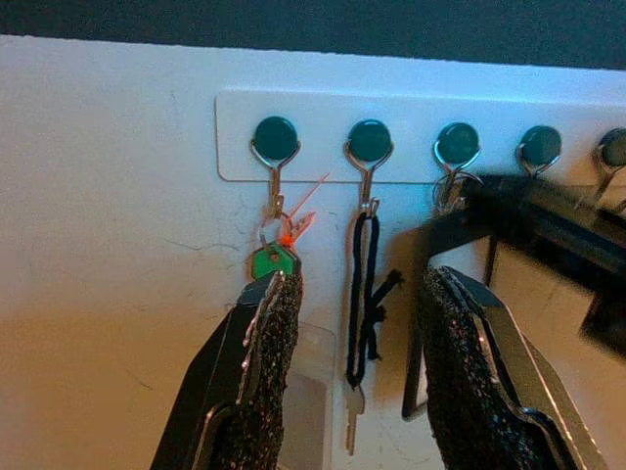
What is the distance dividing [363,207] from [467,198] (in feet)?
0.125

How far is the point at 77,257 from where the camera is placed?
0.140 meters

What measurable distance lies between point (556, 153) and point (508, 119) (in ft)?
0.068

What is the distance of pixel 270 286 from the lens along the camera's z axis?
92 mm

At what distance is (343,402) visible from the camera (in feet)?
0.541

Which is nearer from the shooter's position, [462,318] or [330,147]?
[462,318]

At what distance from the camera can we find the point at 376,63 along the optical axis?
131 mm

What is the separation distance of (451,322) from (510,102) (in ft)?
0.307

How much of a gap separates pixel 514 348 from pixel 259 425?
0.049 metres

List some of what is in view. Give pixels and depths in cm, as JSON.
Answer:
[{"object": "green-tagged keys", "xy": [274, 257], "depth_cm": 14.3}, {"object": "black lanyard key", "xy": [364, 295], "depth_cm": 15.3}, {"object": "wall rack", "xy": [234, 136], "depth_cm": 13.3}]

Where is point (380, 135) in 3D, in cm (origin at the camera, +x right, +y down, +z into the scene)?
(2.2, -3.4, 13.6)

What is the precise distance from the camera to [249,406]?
0.227 feet

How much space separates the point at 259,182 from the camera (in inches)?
5.57

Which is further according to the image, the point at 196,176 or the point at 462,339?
the point at 196,176

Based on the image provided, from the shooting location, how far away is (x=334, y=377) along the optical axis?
0.530ft

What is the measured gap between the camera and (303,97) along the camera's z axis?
0.433 ft

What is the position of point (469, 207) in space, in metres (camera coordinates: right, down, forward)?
(0.056, -0.010, 0.147)
